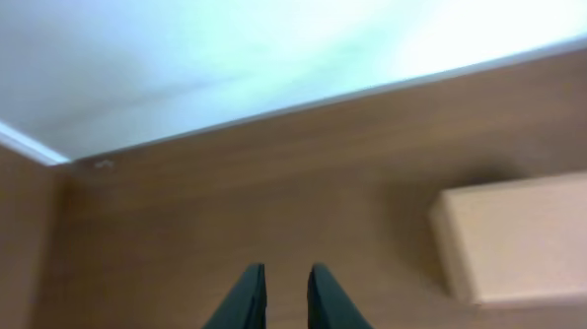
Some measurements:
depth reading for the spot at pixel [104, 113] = 0.598 metres.
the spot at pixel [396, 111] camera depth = 0.616 metres.
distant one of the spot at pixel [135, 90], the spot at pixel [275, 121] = The spot at pixel [275, 121].
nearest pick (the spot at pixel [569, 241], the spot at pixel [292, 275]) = The spot at pixel [569, 241].
